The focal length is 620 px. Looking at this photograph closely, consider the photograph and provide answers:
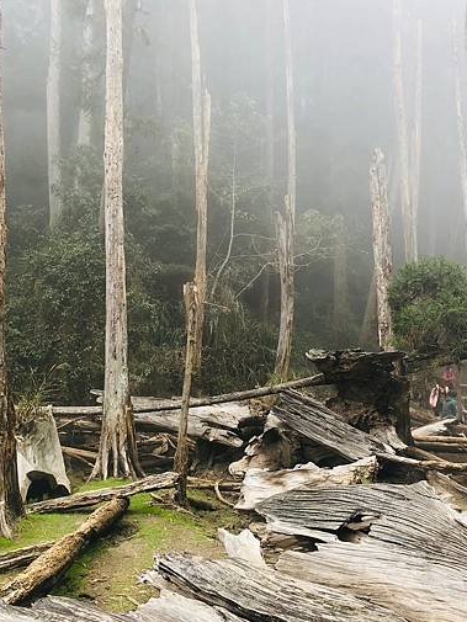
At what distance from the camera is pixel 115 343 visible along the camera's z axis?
9.17 metres

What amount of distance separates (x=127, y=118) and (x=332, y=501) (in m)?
18.6

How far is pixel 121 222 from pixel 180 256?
9.44m

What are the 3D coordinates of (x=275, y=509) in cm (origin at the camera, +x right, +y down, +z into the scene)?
(32, 152, 470)

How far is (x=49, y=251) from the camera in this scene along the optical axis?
1446cm

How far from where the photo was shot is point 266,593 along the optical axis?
295cm

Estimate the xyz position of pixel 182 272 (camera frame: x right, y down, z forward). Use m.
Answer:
(-1.47, -1.11, 18.15)

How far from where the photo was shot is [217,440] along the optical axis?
9.13 metres

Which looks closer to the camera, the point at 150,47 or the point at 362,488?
the point at 362,488

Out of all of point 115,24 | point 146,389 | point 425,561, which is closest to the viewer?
point 425,561

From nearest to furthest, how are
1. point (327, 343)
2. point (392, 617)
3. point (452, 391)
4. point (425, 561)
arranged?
1. point (392, 617)
2. point (425, 561)
3. point (452, 391)
4. point (327, 343)

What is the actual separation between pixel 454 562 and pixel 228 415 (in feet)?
20.8

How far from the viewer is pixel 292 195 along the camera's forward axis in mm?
21049

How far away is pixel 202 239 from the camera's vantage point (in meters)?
13.8

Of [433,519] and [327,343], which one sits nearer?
[433,519]

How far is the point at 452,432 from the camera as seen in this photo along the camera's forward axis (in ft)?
41.8

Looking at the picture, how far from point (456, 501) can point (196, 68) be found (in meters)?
15.7

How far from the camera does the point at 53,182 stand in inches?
744

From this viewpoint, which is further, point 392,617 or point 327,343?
point 327,343

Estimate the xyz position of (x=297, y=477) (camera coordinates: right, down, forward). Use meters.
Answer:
(0.66, 1.71, 6.31)

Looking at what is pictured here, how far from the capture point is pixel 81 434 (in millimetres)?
10753

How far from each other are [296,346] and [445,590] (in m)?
15.2

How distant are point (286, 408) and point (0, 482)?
11.6ft
